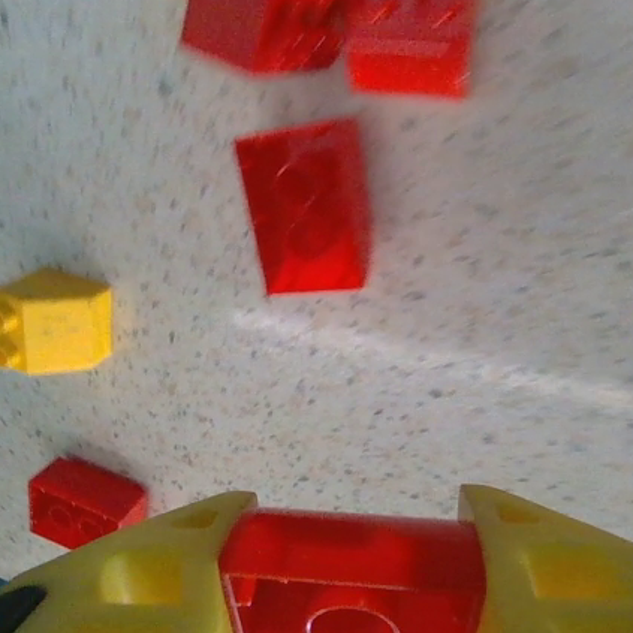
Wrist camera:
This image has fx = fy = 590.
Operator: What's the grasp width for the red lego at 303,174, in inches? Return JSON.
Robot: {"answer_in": 1.4}
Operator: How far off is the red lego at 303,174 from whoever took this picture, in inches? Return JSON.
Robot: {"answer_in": 6.4}
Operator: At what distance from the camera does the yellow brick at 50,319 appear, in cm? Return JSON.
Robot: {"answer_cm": 21.4}
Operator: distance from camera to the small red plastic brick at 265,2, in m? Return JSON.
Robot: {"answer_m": 0.125}
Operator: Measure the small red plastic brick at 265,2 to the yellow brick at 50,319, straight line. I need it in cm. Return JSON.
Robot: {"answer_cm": 14.6}
